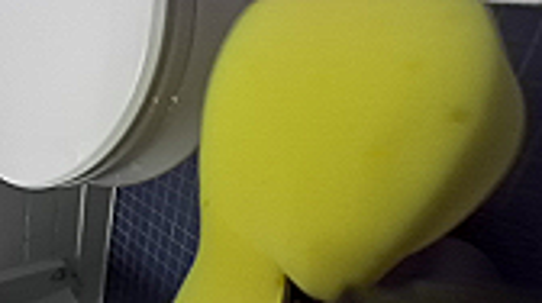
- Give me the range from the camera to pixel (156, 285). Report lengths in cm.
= 96.3
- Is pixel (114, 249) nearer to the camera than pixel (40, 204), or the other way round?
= pixel (40, 204)
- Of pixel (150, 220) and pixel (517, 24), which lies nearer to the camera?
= pixel (517, 24)
